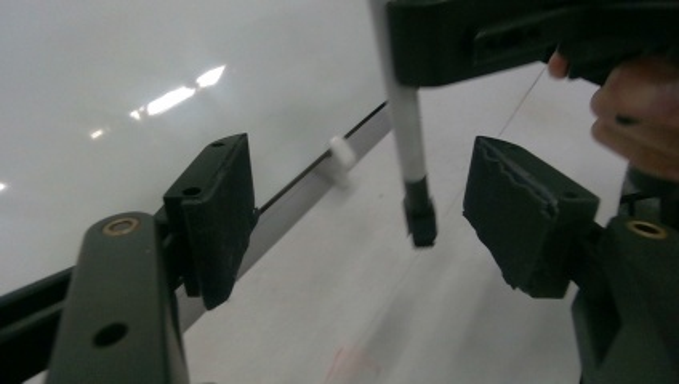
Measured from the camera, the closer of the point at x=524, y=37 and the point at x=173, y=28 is the point at x=524, y=37.
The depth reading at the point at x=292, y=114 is 21.7 centimeters.
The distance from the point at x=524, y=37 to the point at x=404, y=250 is 16.5 centimeters.
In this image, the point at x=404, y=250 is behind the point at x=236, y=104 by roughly 3.6 centimeters.
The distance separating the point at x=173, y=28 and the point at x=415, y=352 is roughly 21.6 centimeters.
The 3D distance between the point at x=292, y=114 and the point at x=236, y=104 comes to 3.6 centimeters.
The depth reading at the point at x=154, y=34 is 17.2 centimeters.
